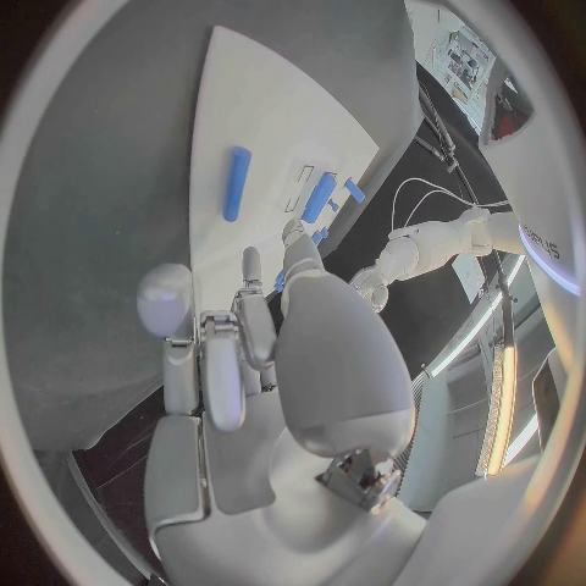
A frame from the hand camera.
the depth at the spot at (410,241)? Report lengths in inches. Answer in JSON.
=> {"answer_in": 12.9}
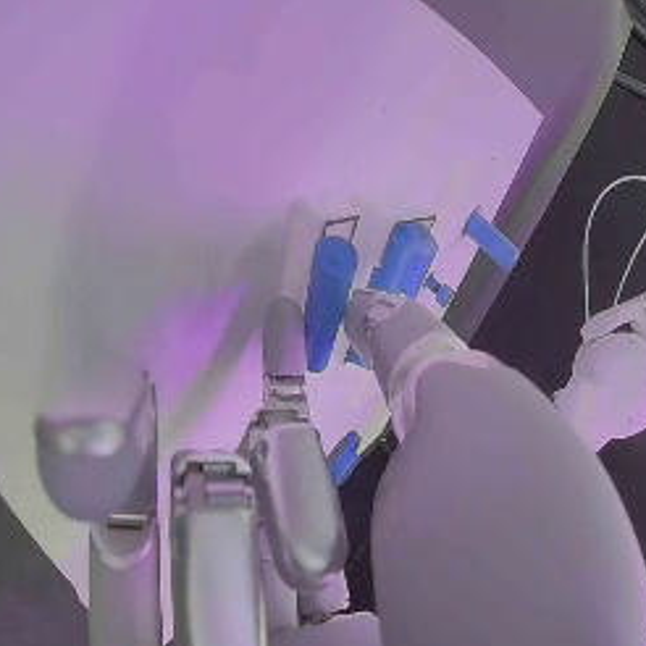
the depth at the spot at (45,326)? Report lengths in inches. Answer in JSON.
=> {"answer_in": 2.8}
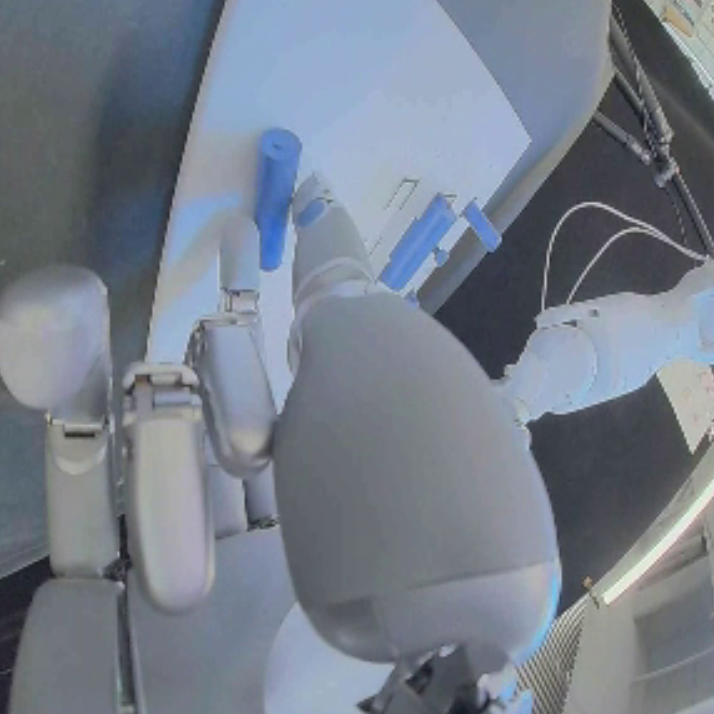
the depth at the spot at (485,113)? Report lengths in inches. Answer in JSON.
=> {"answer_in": 8.0}
